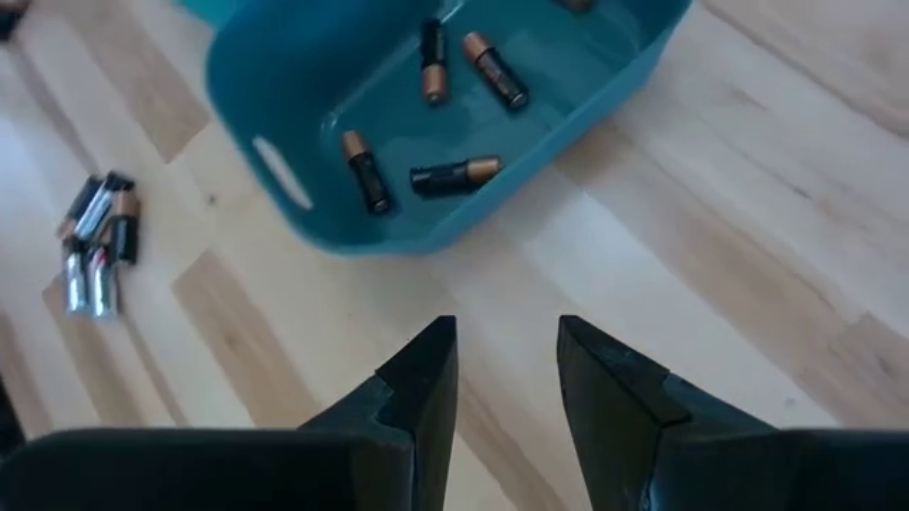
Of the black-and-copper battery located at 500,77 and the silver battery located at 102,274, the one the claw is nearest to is the black-and-copper battery.
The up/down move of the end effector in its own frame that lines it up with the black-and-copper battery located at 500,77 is 6.0 centimetres up.
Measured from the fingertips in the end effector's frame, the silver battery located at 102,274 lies 24.6 centimetres left, 5.9 centimetres down and 18.2 centimetres forward.
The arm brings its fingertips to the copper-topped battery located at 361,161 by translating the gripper 6.7 centimetres left, 1.7 centimetres up and 16.6 centimetres forward.
